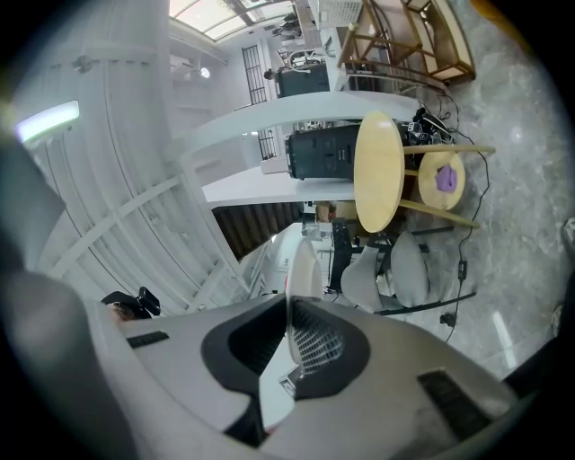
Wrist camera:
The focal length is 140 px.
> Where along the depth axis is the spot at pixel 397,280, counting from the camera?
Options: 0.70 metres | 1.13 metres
0.70 metres
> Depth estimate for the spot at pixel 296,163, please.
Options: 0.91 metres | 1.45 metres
1.45 metres
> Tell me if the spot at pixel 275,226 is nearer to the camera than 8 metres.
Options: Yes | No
Yes
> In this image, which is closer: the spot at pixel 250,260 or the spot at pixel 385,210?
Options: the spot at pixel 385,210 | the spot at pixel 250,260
the spot at pixel 385,210
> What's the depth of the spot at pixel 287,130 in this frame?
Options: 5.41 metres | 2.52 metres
5.41 metres
